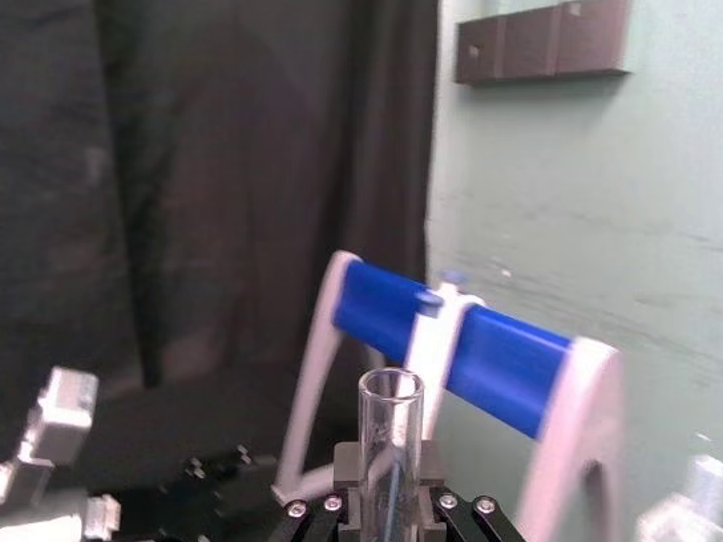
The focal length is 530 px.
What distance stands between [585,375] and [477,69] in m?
0.589

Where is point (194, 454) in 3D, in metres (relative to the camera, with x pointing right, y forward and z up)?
(-0.210, 0.644, -0.233)

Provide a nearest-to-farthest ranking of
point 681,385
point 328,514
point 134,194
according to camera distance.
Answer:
point 328,514
point 681,385
point 134,194

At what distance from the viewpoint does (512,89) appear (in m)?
0.780

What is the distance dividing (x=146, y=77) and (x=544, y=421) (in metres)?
0.630

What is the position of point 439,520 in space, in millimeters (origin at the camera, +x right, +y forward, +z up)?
(20, 136, -66)

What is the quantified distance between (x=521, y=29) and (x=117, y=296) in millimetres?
665

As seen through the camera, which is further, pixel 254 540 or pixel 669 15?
pixel 669 15

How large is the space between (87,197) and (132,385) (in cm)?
29.2

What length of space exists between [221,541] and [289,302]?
0.526 meters

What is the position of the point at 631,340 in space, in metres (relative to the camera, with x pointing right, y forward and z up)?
(0.357, 0.695, -0.093)

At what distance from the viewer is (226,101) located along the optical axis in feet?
2.447

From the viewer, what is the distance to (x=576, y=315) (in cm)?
75.1

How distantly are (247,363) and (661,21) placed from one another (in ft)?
2.454

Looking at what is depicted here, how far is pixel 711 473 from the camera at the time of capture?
275 mm

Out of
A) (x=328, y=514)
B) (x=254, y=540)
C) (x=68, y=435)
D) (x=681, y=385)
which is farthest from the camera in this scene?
(x=681, y=385)

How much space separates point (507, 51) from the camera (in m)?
0.736

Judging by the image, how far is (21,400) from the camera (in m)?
0.700

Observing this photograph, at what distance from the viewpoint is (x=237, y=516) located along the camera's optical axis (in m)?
0.538

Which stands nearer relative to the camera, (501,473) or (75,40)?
(75,40)

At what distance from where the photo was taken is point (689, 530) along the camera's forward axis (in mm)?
287

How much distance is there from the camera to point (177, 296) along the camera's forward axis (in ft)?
2.574

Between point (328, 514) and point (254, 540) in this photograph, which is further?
point (254, 540)
